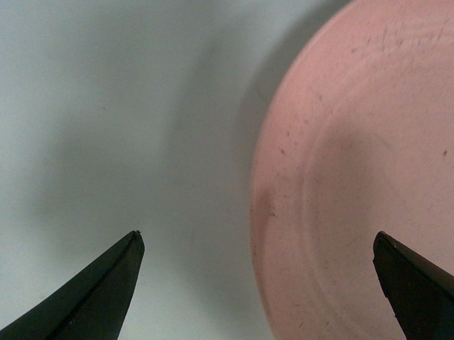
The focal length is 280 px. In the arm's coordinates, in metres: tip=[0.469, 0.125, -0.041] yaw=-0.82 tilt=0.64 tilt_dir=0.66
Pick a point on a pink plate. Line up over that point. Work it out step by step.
Pink plate: pixel (353, 161)
Going straight down, the gripper lands at: (244, 229)
Error right in the picture ≈ 0.058 m
Error up in the picture ≈ 0.033 m
Picture right, in the arm's axes = (cos(yaw), sin(yaw)) = (cos(-0.82), sin(-0.82)) = (0.682, -0.731)
Picture up, in the arm's axes = (-sin(yaw), cos(yaw)) = (0.731, 0.682)
Move = error right × picture right + error up × picture up = 0.058 × (0.682, -0.731) + 0.033 × (0.731, 0.682) = (0.064, -0.020) m
New position = tip + move = (0.469, 0.125) + (0.064, -0.020) = (0.533, 0.105) m
Length of the move = √(0.064² + (-0.020)²) = 0.067 m
Already lined up (within 0.02 m)? 0.067 ≥ 0.02, so no
